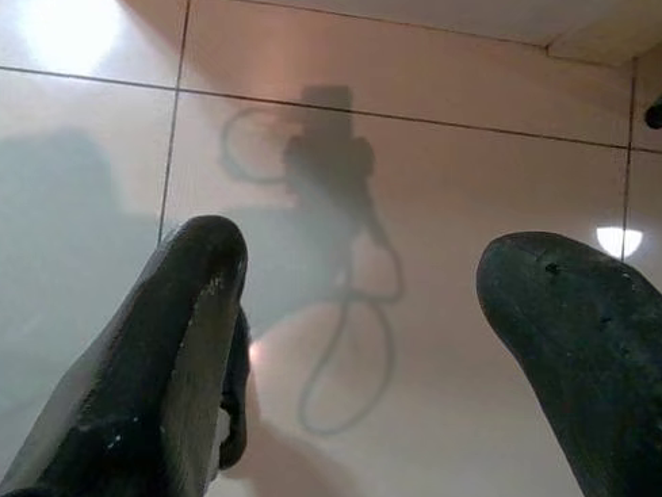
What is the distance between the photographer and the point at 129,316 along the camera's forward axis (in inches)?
2.76

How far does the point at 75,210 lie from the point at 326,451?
40.8cm

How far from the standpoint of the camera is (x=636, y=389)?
0.207ft

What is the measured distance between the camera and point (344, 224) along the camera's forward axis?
2.154ft

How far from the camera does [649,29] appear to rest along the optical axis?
59.2 centimetres

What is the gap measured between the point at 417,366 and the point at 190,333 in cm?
62.7

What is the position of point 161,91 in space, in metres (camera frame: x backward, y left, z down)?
(-0.629, 0.196, -0.183)

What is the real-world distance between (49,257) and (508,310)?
2.086 feet

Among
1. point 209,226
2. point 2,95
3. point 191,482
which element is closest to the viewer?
point 191,482

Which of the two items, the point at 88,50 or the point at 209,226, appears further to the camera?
the point at 88,50

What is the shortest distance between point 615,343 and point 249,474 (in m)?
0.649

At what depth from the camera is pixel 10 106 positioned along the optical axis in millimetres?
613

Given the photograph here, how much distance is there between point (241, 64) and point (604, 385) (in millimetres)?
632

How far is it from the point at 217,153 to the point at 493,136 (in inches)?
13.37

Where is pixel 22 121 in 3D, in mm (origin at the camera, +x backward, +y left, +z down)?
(-615, 352, -145)

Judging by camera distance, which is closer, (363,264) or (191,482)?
(191,482)

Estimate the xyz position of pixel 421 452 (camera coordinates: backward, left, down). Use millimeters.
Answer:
(-670, -111, 247)

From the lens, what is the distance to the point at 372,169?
25.90 inches

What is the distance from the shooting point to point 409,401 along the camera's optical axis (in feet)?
2.193

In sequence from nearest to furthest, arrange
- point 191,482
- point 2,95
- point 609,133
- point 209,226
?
point 191,482 < point 209,226 < point 2,95 < point 609,133

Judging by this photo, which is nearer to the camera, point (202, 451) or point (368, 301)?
point (202, 451)

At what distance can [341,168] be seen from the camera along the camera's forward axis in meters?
0.655

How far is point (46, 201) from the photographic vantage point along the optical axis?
2.039ft
